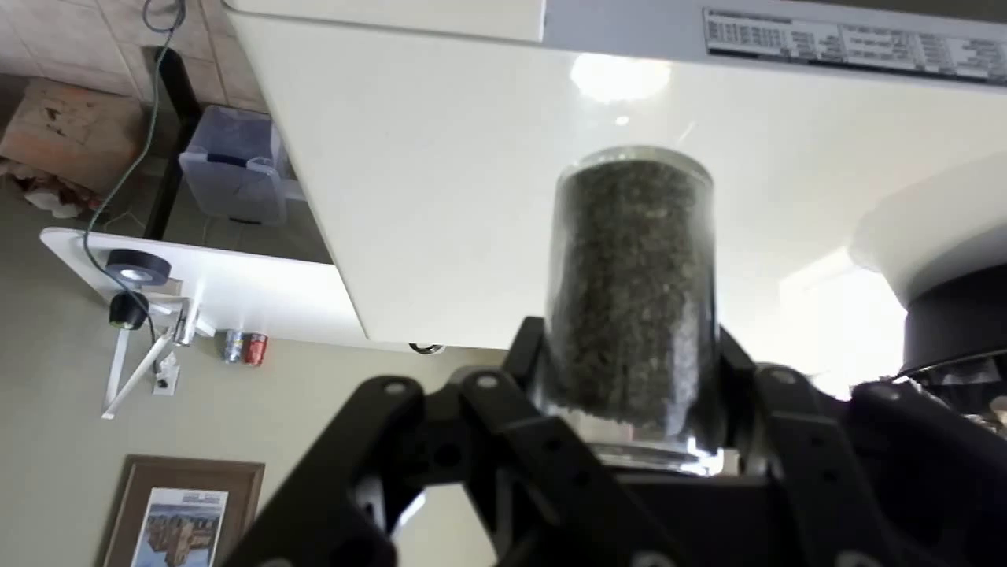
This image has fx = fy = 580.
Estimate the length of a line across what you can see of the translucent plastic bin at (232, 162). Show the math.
Actual size: about 46.2 cm
Edges: (229, 218), (241, 110)
Apparent size = sqrt((241 - 229)^2 + (218 - 110)^2) = 109 px
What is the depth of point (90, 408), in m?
2.209
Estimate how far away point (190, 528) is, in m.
2.134
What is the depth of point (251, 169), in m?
2.167
